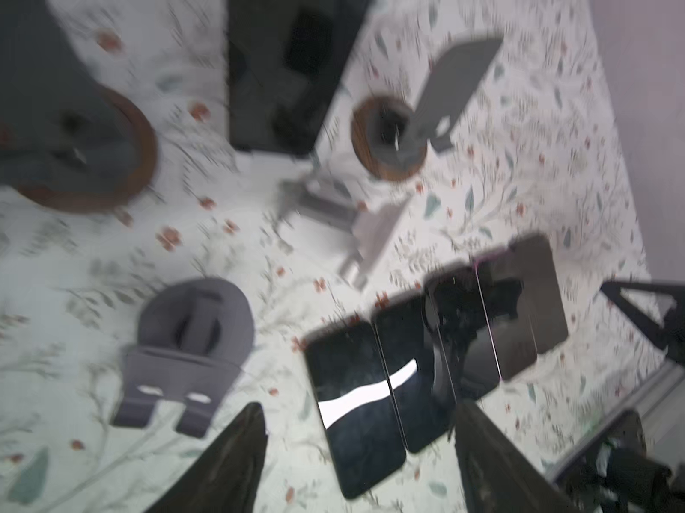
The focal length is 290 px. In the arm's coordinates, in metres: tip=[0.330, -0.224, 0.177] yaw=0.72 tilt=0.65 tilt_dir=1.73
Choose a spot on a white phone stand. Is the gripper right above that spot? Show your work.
White phone stand: pixel (308, 200)
Spot straight below the gripper: (285, 329)
Error right in the picture ≈ 0.013 m
Error up in the picture ≈ 0.106 m
Picture right, in the arm's axes = (cos(yaw), sin(yaw)) = (cos(0.72), sin(0.72)) = (0.752, 0.659)
Picture up, in the arm's axes = (-sin(yaw), cos(yaw)) = (-0.659, 0.752)
Move = error right · picture right + error up · picture up = 0.013 · (0.752, 0.659) + 0.106 · (-0.659, 0.752) = (-0.060, 0.088) m
Target = tip + move = (0.330, -0.224) + (-0.060, 0.088) = (0.270, -0.136) m
Distance to move = √((-0.060)² + 0.088²) = 0.107 m
Lined up (within 0.02 m)? 0.107 ≥ 0.02, so no
